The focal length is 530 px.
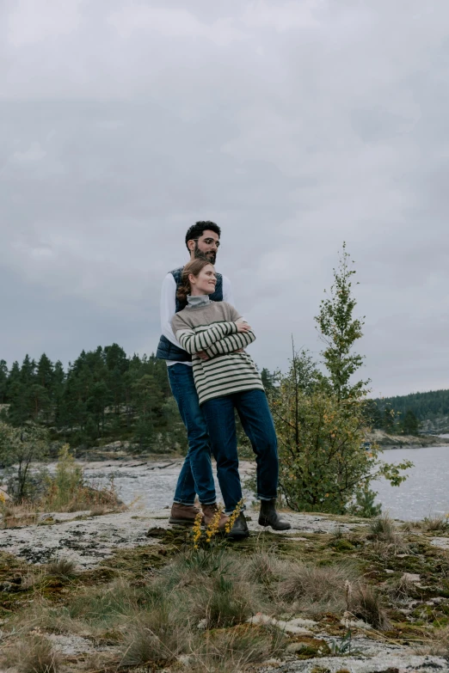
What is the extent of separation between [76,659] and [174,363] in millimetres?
2659

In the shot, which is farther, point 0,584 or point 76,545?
point 76,545

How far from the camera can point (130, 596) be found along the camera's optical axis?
2.59m

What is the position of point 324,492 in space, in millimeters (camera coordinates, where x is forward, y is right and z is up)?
(8281, 1554, -2414)

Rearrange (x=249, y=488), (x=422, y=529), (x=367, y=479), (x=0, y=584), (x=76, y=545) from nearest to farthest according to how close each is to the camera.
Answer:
1. (x=0, y=584)
2. (x=76, y=545)
3. (x=422, y=529)
4. (x=367, y=479)
5. (x=249, y=488)

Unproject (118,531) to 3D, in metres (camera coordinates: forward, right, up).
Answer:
(4.40, -0.88, -1.61)

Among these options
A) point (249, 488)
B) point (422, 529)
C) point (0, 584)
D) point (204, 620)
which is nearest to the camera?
point (204, 620)

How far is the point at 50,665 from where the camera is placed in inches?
69.4

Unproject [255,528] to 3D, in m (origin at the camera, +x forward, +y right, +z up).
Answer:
(4.55, 0.27, -1.64)

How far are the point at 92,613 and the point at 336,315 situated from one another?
15433mm

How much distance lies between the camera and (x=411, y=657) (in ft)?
5.61

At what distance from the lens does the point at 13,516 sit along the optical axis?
225 inches

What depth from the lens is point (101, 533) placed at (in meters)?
4.31

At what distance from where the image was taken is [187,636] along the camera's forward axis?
1926 millimetres

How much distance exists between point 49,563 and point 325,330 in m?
14.5

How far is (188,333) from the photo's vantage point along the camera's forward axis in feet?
13.3

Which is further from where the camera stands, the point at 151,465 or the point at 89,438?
the point at 89,438

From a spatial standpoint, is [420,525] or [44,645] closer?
[44,645]

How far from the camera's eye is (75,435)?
78.3 metres

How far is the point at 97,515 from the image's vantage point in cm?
561

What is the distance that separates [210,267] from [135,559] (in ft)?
7.16

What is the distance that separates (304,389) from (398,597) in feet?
29.2

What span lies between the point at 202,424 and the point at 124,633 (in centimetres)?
221
